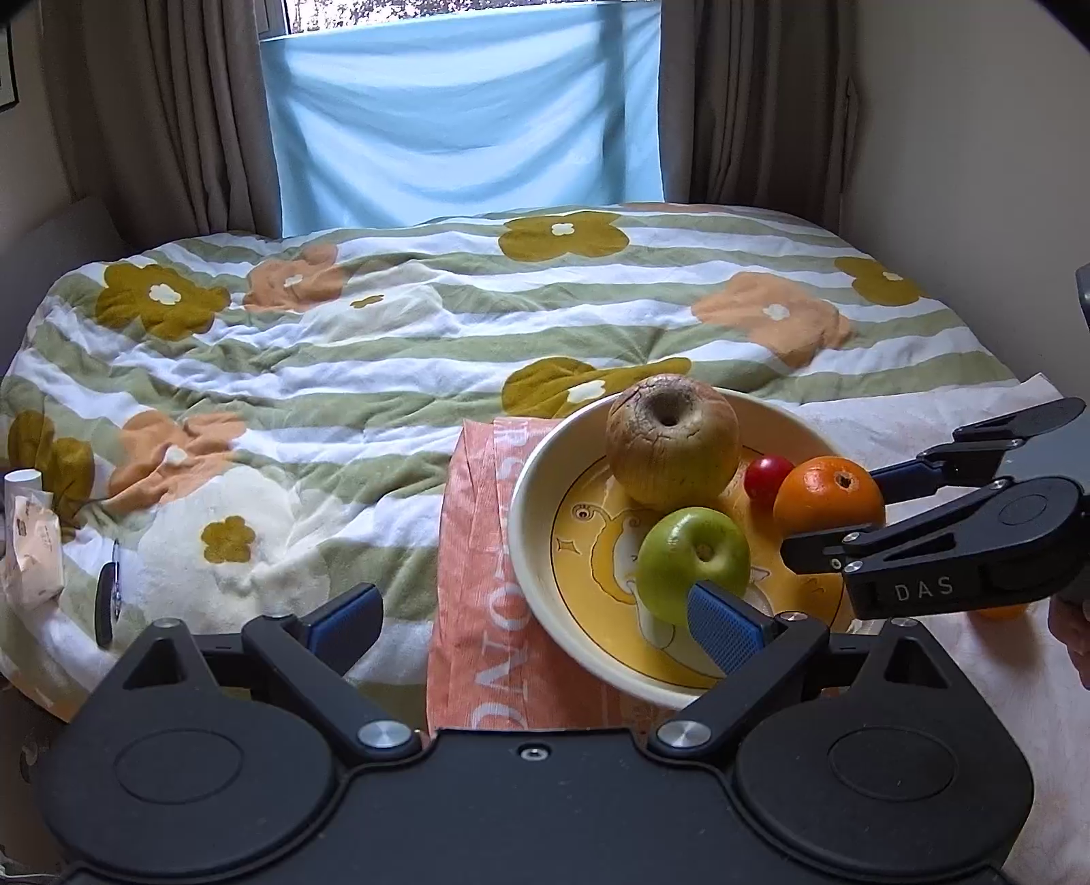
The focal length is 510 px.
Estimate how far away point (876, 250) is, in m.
1.08
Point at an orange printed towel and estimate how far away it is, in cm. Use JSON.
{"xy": [497, 671], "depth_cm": 21.8}
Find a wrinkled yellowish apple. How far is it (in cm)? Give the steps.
Position in the image: (672, 428)
Opposite edges: (605, 442), (739, 442)
Apparent span = 739 - 605 = 134 px
Physical span ≈ 6.8 cm
Depth = focal length × physical span / apparent span = 510 × 6.8 / 134 = 25.9 cm
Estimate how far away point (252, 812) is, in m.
0.04
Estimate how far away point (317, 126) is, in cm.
108.4
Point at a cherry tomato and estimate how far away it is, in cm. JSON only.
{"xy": [766, 471], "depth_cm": 25.9}
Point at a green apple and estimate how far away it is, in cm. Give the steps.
Position in the image: (690, 545)
Opposite edges: (636, 592), (744, 534)
Apparent span = √((744 - 636)² + (592 - 534)²) = 123 px
Physical span ≈ 5.2 cm
Depth = focal length × physical span / apparent span = 510 × 5.2 / 123 = 21.6 cm
